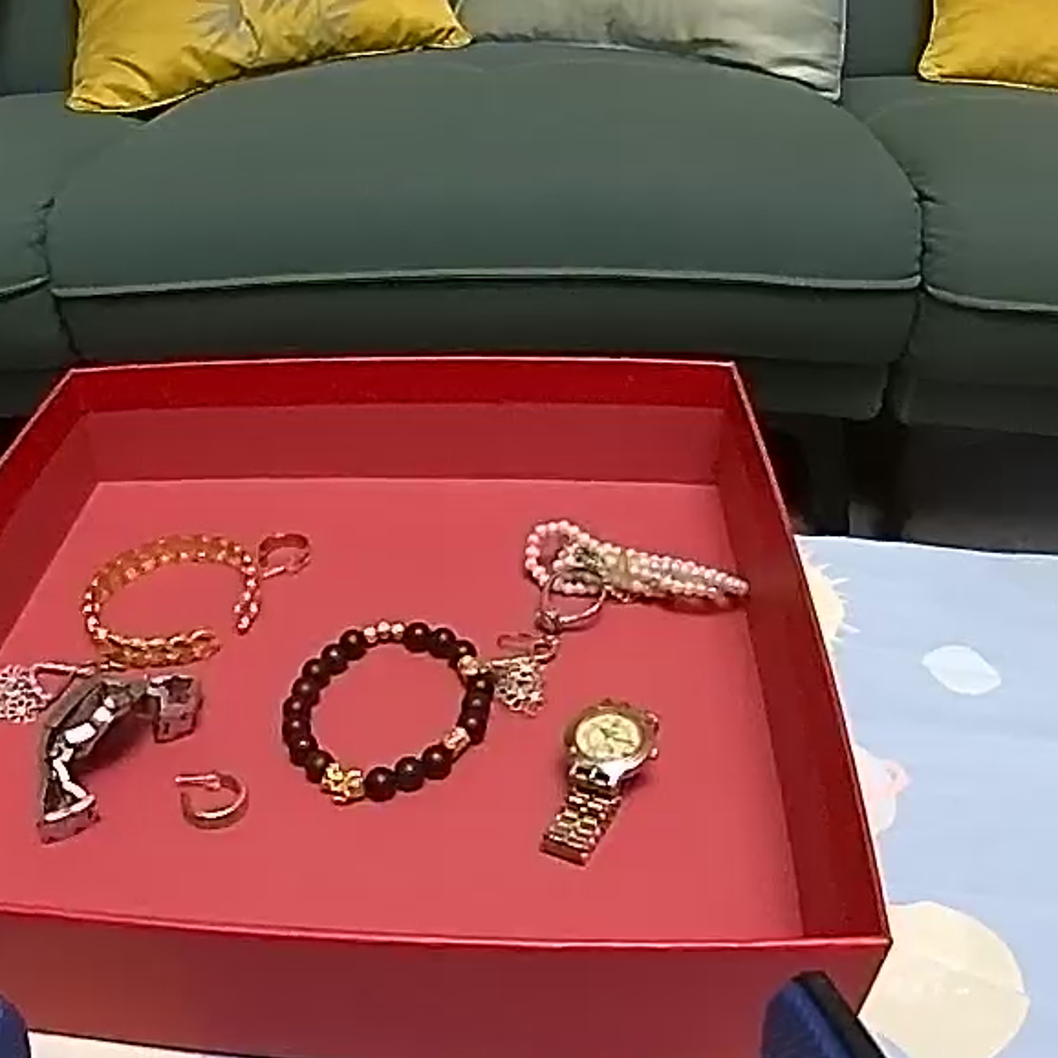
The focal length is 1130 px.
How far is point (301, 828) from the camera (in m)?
0.286
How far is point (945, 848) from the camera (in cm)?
26.0
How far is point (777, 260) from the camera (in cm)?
77.3
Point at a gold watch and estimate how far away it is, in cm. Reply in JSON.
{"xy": [615, 738], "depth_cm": 28.1}
